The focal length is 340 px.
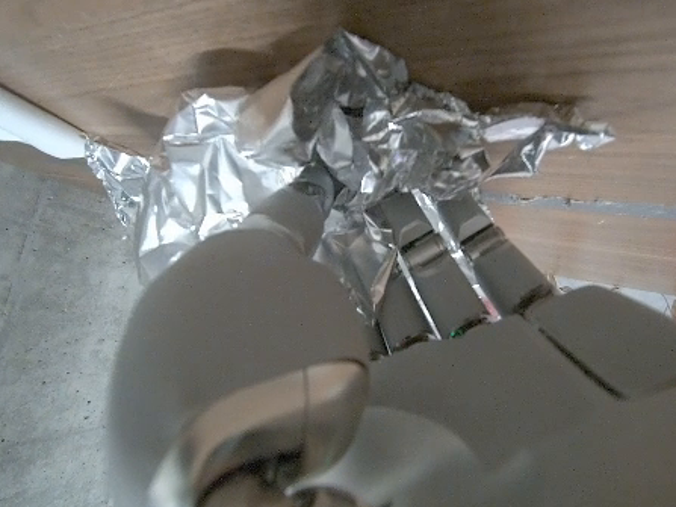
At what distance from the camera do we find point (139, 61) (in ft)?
0.517

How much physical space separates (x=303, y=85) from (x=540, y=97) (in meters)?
0.077

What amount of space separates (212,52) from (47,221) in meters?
0.825

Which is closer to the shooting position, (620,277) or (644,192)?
(644,192)

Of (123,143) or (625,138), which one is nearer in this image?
(625,138)

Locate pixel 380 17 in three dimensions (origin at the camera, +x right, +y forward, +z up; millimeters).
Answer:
(12, 93, 60)

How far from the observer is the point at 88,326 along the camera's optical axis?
837mm

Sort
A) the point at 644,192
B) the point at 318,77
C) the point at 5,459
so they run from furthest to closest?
1. the point at 5,459
2. the point at 644,192
3. the point at 318,77

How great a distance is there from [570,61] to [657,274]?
0.294 meters

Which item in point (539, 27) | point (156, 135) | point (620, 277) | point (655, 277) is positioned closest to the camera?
point (539, 27)

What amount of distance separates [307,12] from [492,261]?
9.2cm

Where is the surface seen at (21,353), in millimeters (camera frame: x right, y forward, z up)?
(-639, 746, -188)

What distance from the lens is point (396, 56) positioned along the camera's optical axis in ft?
0.344

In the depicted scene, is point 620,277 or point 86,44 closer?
point 86,44

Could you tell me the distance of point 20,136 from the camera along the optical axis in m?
0.281

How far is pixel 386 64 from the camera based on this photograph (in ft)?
0.349

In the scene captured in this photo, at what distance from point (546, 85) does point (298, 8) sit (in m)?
0.078

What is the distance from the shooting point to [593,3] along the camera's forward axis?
0.071 metres

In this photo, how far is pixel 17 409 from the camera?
2.468 feet

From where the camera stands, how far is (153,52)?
0.480 ft

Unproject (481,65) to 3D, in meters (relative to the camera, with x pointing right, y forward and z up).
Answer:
(0.044, 0.099, 0.052)

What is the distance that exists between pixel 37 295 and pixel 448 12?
3.075ft

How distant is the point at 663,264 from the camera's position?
239mm
